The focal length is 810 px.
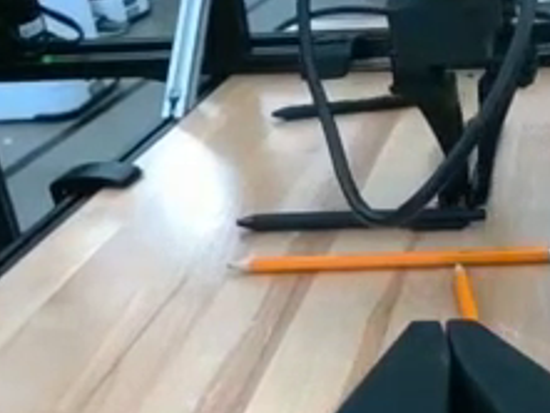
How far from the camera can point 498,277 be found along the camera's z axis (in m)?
0.387

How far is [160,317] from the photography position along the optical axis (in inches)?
15.85

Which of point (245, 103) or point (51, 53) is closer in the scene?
point (245, 103)

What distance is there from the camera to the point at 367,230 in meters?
0.448

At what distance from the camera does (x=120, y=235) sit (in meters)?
0.486

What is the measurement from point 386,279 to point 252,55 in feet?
1.232

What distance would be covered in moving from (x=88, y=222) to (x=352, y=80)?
26.6 cm

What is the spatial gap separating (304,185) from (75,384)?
0.204 metres

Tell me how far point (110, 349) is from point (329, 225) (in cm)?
14.0

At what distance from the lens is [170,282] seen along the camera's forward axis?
0.431 m

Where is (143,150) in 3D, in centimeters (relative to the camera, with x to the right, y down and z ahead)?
(-9.4, -4.1, 60.5)

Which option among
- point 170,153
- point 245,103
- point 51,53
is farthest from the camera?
point 51,53

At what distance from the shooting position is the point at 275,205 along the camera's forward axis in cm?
49.3

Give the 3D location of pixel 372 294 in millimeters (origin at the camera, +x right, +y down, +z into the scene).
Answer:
(48, 43, 391)

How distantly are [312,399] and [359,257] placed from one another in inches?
4.25

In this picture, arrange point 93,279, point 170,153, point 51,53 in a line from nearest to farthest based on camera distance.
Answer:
point 93,279 → point 170,153 → point 51,53

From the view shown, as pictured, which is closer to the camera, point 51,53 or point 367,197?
point 367,197

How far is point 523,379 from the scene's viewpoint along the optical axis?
0.081 metres

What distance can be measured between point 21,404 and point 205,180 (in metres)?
0.217

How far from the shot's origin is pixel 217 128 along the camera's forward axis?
0.625 m

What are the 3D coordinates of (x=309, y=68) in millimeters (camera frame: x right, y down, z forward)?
(21, -77, 451)

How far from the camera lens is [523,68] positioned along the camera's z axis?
1.356 ft
